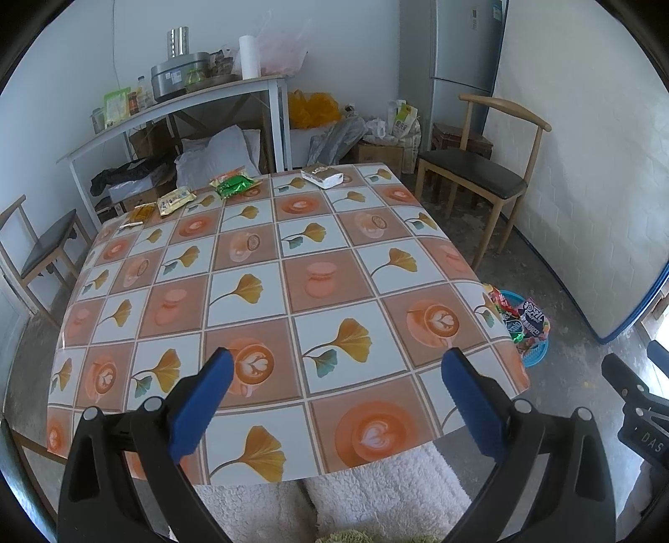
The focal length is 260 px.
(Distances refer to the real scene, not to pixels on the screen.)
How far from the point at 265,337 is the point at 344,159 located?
1.484 metres

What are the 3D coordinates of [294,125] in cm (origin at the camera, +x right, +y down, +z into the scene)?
(-26.5, -105.3, 150.8)

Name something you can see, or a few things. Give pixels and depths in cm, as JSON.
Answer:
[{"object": "green wrapper", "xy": [234, 186], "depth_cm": 46.4}, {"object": "orange wrapper", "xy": [138, 216], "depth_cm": 44.8}, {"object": "table", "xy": [293, 267], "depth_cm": 33.7}, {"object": "white packet", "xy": [323, 176], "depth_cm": 49.2}, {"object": "white shelf", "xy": [176, 109], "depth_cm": 68.4}, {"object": "gold wrapper", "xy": [176, 201], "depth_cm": 46.2}]

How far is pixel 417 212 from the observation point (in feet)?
1.475

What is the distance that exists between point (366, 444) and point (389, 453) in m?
0.021

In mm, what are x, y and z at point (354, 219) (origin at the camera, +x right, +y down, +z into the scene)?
(34, -102, 421)

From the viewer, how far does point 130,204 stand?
102.6 centimetres

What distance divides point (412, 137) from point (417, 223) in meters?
1.491

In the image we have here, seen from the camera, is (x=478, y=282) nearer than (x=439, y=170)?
Yes

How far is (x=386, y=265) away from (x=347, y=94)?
2.020 metres

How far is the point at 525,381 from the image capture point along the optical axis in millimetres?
218

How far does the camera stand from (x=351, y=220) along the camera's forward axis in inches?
16.47

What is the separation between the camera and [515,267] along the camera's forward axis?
1.028 metres

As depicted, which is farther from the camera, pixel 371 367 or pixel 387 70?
pixel 387 70

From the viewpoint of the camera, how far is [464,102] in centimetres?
129.5

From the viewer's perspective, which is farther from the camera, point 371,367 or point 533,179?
point 533,179

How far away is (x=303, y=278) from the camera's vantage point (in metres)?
0.323

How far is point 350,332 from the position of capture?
0.265 m
